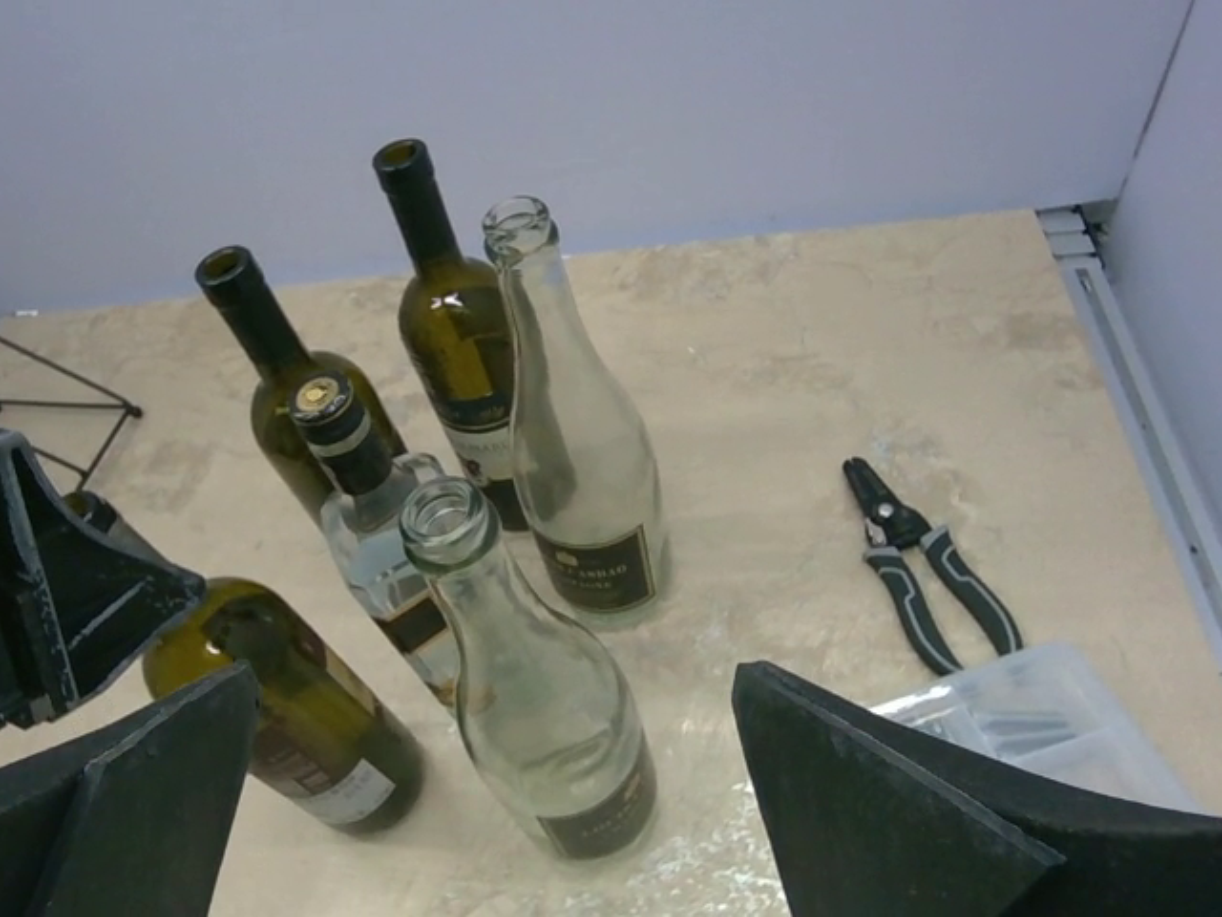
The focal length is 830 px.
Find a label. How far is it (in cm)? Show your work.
Location: (602, 581)
Opposite edges: (548, 572), (647, 567)
Size in pixels = sqrt((647 - 548)^2 + (572 - 567)^2) = 99 px
Real size: about 6.0 cm
Distance = focal length * real size / size in pixels = 830 * 6.0 / 99 = 50.3 cm
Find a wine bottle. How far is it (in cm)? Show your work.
Location: (579, 440)
Opposite edges: (511, 430), (626, 392)
Size in pixels = sqrt((626 - 511)^2 + (430 - 392)^2) = 121 px
Real size: about 6.3 cm
Distance = focal length * real size / size in pixels = 830 * 6.3 / 121 = 43.2 cm
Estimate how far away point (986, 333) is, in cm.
62.7
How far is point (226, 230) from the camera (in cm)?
85.9
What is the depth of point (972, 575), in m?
0.50
